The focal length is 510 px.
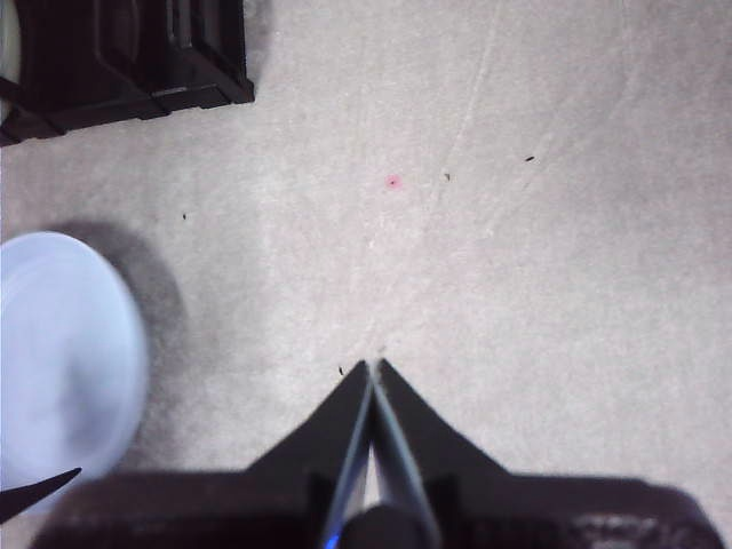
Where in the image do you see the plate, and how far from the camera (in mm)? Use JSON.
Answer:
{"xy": [57, 353], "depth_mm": 401}

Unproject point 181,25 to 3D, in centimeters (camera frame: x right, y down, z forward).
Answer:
(-11.3, -14.5, 30.3)

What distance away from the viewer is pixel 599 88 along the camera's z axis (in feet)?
1.053

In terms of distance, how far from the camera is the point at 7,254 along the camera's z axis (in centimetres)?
38.9

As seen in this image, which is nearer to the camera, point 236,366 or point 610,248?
point 610,248

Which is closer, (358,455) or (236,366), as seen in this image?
(358,455)

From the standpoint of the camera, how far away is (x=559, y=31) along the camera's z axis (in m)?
0.330

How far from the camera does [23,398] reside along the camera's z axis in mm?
406

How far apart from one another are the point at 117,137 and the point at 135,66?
2.57 inches

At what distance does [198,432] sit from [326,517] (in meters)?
0.331

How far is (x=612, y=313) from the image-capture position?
1.017 ft

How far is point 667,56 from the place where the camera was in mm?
313

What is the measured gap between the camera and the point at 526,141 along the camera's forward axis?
32.9 centimetres

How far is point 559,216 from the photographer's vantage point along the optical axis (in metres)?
0.321

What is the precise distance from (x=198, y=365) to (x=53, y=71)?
0.831 feet

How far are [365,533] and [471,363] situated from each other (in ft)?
0.876

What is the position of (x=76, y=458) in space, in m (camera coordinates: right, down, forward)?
(-0.225, 0.139, 0.389)

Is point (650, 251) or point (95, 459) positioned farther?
point (95, 459)
